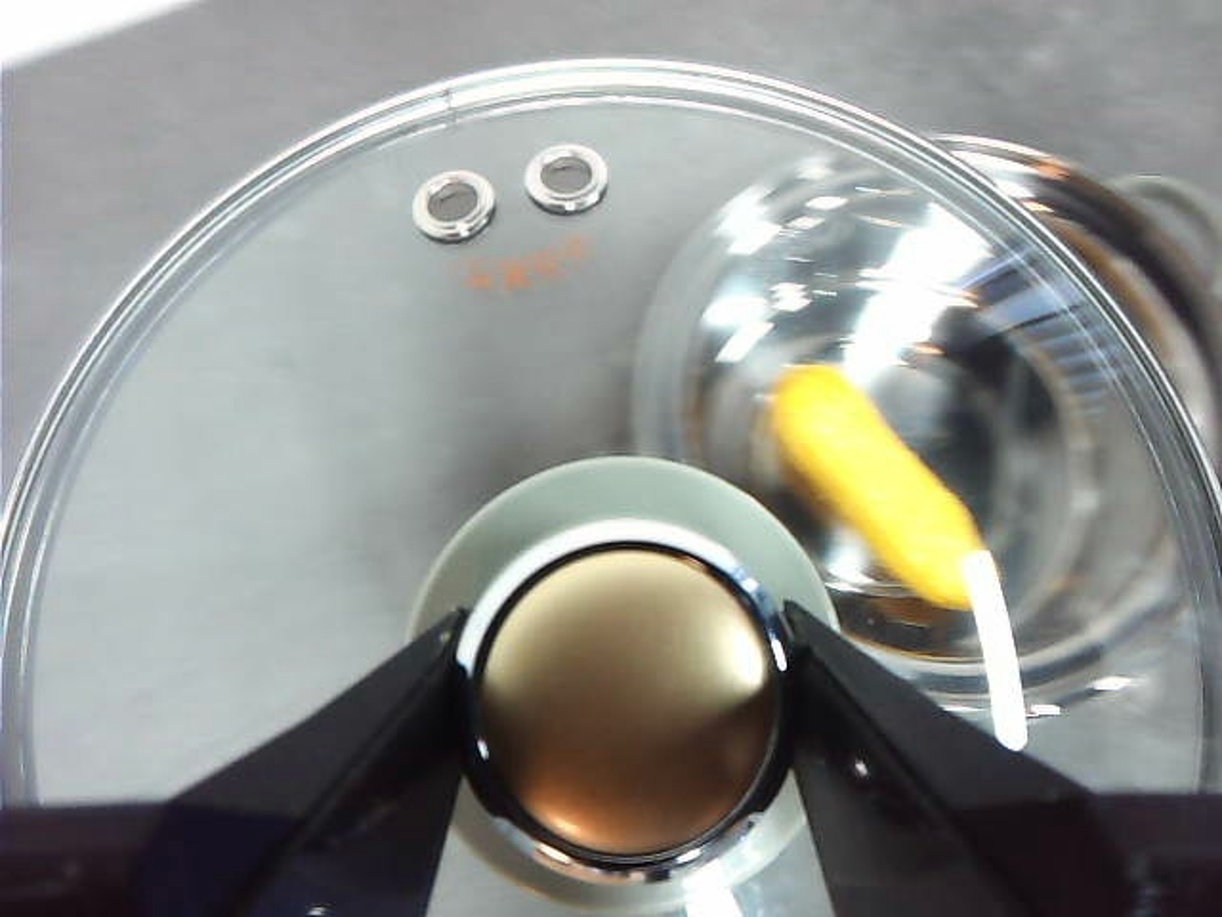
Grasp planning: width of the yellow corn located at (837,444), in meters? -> about 0.043m
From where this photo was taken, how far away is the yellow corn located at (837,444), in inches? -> about 15.0in
